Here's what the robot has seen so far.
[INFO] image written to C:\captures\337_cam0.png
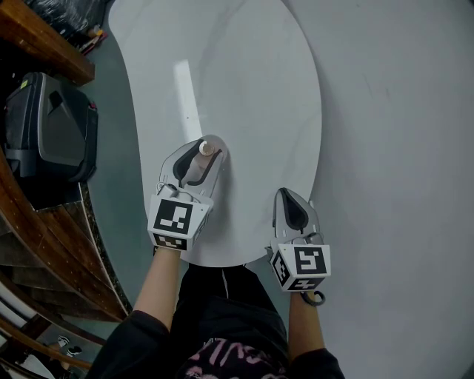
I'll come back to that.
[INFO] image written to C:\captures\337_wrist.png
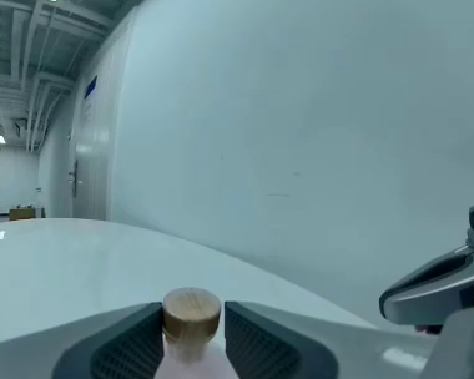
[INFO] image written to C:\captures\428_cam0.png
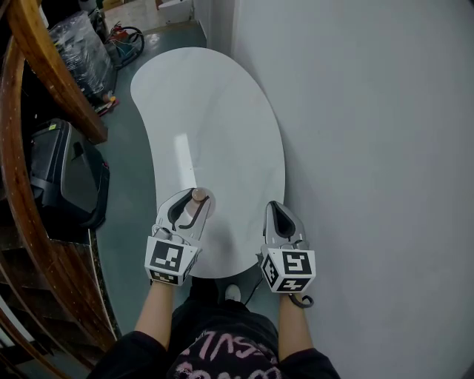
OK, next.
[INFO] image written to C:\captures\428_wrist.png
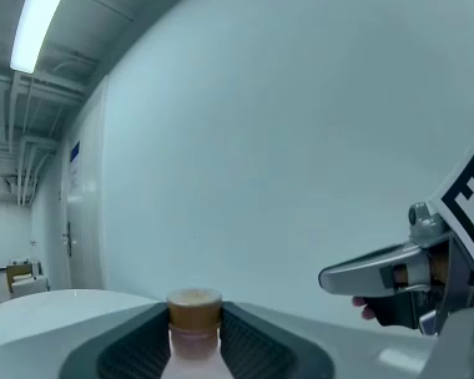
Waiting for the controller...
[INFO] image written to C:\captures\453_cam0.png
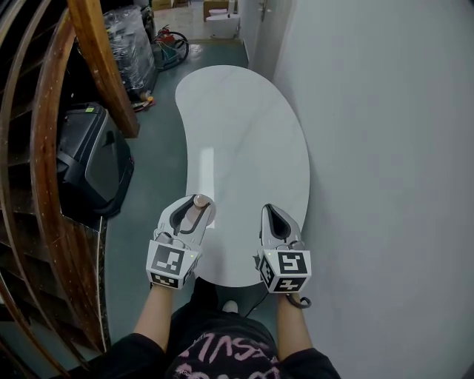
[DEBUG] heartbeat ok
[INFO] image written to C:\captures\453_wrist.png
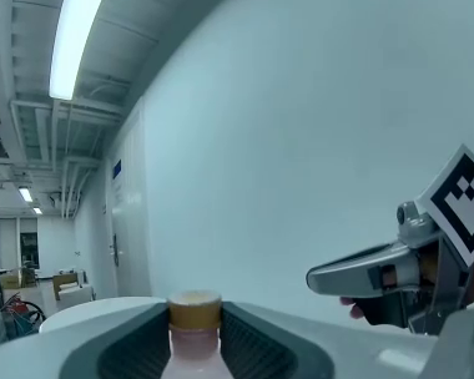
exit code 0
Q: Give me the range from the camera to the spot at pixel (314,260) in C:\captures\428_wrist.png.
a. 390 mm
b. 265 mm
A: a.
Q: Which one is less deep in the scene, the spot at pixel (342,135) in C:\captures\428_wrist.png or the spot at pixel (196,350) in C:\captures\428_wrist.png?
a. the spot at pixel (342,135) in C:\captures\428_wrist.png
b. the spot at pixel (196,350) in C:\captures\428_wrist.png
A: b.
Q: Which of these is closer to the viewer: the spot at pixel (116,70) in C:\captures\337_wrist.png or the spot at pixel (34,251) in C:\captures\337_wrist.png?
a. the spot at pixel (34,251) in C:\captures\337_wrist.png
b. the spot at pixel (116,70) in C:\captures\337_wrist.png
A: a.
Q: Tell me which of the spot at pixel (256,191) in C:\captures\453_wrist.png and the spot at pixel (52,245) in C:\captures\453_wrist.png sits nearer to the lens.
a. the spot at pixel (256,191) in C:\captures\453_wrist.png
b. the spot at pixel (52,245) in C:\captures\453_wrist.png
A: a.
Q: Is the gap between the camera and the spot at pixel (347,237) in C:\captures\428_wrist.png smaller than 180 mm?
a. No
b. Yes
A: a.
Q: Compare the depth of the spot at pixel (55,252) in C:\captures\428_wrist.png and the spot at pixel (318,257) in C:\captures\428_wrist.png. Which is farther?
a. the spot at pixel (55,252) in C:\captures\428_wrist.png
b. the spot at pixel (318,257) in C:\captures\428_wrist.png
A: a.
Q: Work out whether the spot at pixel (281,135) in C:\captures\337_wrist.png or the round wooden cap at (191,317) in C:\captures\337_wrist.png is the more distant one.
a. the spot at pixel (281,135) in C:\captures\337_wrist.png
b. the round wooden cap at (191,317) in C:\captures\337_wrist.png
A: a.
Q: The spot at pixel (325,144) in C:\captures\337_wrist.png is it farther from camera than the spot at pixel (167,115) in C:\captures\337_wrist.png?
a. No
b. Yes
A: a.
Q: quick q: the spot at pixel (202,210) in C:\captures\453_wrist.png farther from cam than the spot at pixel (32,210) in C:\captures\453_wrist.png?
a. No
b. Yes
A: a.
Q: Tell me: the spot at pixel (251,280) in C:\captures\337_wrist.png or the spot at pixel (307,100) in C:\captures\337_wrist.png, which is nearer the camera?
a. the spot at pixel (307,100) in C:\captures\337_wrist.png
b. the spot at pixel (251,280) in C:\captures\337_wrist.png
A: b.
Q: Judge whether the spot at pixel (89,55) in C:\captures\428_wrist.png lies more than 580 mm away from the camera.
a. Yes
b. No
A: a.
